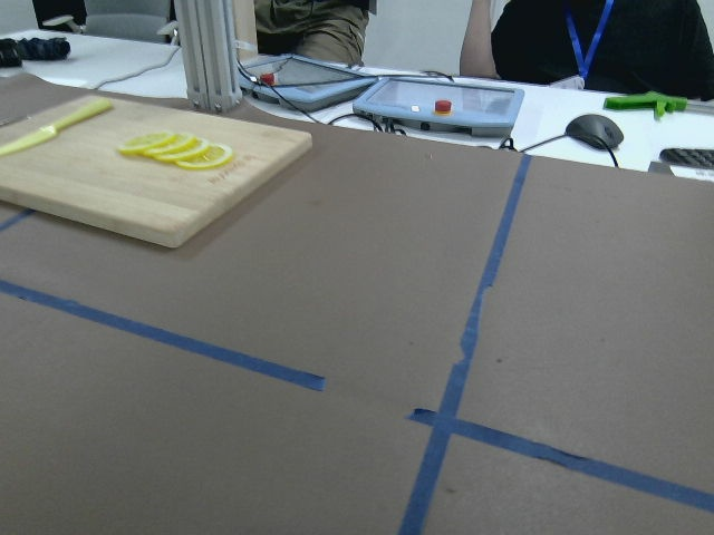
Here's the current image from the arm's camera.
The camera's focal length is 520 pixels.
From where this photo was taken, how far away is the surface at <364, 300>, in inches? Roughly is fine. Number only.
13
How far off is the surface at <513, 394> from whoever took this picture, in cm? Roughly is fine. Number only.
29
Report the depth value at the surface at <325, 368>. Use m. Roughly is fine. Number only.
0.30
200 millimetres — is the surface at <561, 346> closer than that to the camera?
No.
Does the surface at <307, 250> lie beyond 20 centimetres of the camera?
Yes.
